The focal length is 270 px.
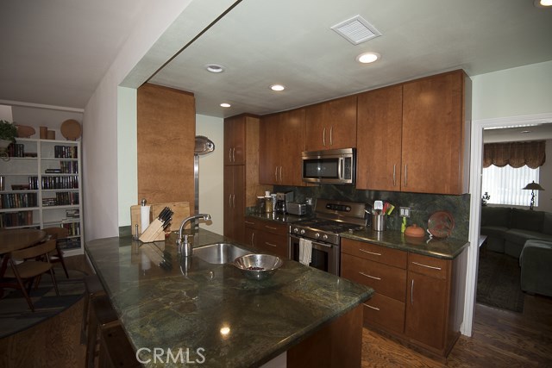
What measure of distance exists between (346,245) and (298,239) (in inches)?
24.4

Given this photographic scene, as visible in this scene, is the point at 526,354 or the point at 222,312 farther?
the point at 526,354

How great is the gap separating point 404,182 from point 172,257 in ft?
7.00

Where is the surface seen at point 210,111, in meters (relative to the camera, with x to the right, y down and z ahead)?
(-0.95, -1.06, 3.89)

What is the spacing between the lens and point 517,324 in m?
2.64

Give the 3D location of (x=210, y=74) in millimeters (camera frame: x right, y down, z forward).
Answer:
(-594, -986, 2393)

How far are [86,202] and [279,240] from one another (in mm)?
3323

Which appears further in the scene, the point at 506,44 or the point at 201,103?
the point at 201,103

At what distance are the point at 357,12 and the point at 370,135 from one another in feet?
4.95

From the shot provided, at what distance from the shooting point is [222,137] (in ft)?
14.3

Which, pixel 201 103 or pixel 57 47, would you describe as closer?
pixel 57 47

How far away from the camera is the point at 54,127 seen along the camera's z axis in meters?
4.62

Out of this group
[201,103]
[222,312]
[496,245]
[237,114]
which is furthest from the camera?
[496,245]

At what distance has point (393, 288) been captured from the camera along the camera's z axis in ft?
7.75

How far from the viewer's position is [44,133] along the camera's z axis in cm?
440

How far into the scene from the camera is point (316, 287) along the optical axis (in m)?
1.38

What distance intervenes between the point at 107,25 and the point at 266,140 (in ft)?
8.01

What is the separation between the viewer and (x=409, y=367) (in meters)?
2.06

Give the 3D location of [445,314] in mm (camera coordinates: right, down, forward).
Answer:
(1328, 1027, 2082)

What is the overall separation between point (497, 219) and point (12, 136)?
8793 millimetres

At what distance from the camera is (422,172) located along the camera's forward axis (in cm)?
242

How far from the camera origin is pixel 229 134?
4.22m

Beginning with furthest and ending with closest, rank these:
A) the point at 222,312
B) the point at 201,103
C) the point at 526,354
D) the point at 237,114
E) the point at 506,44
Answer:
the point at 237,114
the point at 201,103
the point at 526,354
the point at 506,44
the point at 222,312
